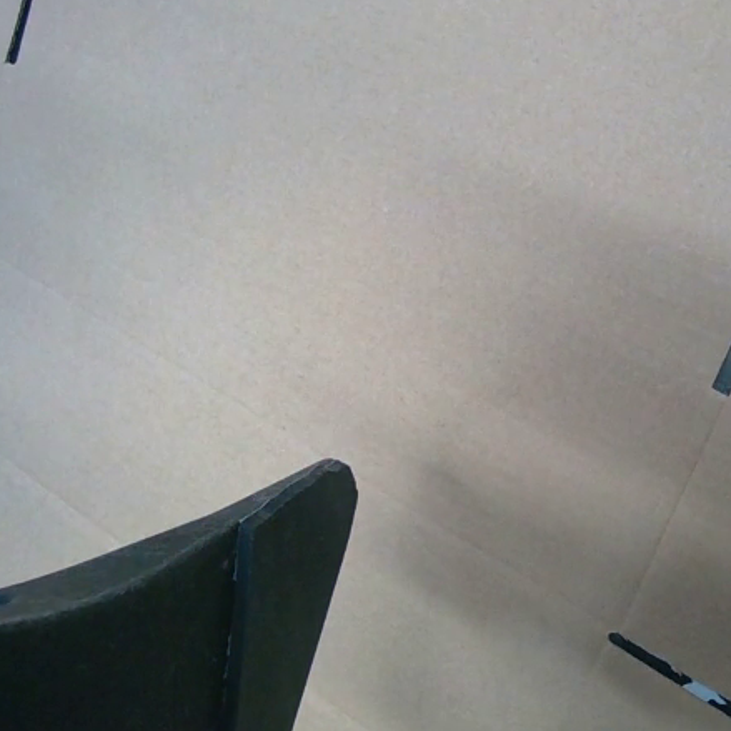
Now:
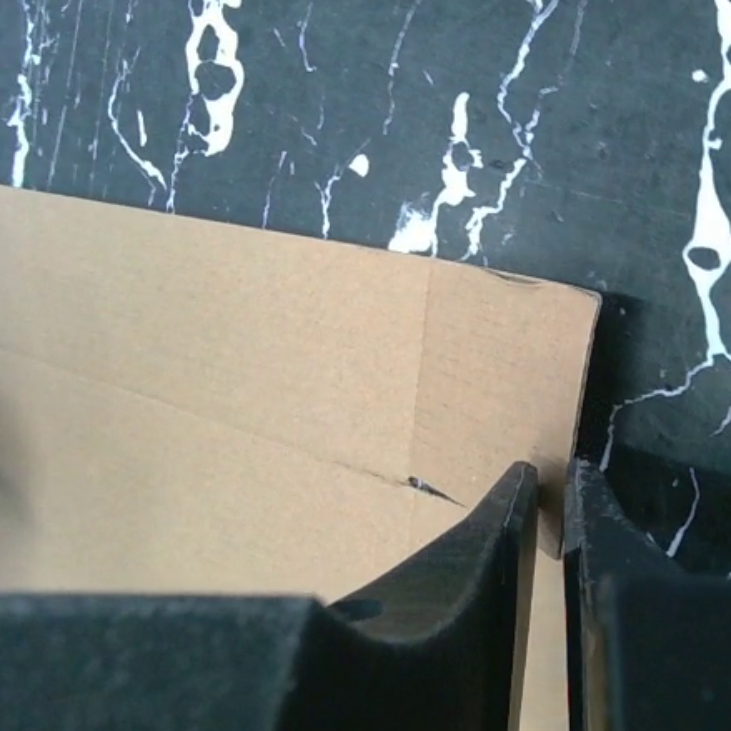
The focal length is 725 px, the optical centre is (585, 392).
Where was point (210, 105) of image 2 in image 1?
out of view
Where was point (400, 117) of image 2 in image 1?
out of view
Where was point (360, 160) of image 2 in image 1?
out of view
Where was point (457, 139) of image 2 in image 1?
out of view
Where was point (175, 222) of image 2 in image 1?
out of view
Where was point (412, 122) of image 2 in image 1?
out of view
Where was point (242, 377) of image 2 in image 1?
out of view
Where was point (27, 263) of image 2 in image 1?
out of view
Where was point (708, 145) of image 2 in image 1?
out of view
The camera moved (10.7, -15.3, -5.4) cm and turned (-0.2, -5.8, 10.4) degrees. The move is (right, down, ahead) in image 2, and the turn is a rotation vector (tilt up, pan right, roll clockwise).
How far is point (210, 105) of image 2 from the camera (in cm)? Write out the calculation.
In image 1: out of view, so can't triangulate
Estimated depth ≈ 21.1 cm
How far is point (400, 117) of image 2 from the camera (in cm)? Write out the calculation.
In image 1: out of view, so can't triangulate
Estimated depth ≈ 18.2 cm
